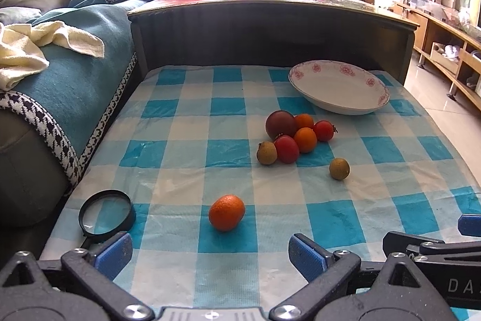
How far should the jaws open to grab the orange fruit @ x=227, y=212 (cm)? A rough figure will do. 4 centimeters
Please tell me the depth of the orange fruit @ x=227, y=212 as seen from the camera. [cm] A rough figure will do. 23 centimeters
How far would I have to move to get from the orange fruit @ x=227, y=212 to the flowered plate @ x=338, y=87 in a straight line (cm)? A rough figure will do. 34 centimeters
